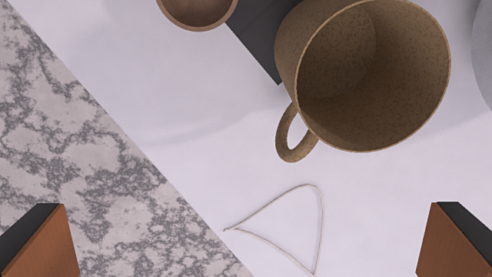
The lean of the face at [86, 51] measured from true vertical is 90°.
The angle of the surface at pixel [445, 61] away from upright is 1°.
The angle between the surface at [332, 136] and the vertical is 0°.
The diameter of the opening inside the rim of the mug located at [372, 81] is 9.2 cm.
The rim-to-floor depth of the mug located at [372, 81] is 10.7 cm.
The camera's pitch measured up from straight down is 24°.
